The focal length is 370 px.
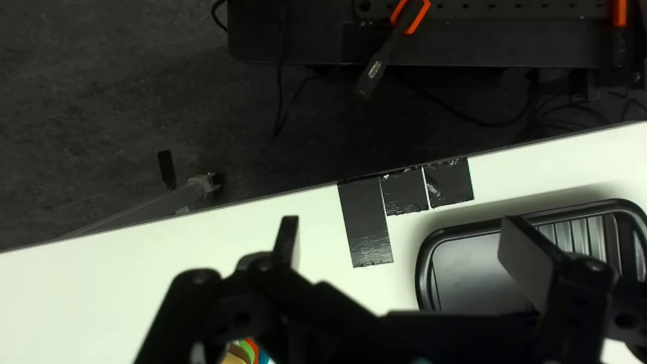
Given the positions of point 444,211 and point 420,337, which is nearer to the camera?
point 420,337

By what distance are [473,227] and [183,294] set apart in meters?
0.375

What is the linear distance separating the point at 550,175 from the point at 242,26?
1.424ft

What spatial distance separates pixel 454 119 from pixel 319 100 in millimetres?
463

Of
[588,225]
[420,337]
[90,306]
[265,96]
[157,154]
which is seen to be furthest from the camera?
[157,154]

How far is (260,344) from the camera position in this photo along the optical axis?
0.379 ft

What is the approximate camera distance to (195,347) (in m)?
0.083

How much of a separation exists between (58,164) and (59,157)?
0.027 meters

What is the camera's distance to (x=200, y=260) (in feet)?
1.602

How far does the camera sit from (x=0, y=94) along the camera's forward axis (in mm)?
1450

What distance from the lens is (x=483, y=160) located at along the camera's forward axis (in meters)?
0.430

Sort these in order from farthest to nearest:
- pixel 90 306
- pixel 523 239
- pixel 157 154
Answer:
1. pixel 157 154
2. pixel 90 306
3. pixel 523 239

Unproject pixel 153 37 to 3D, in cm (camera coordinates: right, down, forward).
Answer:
(-62.4, -53.0, 134.6)

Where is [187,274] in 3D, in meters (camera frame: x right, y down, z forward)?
(-0.040, 0.027, 0.108)

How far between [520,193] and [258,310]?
1.317 ft

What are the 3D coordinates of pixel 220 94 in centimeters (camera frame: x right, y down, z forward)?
(-38.3, -32.3, 134.8)

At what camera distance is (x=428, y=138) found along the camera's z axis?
4.180 ft

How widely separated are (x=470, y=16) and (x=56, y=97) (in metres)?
1.551

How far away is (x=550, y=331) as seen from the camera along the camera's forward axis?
0.258 feet

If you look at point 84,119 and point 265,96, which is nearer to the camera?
point 265,96

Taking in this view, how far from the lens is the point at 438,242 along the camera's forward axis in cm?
42.0

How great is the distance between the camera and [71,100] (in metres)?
1.422

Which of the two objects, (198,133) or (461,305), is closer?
(461,305)
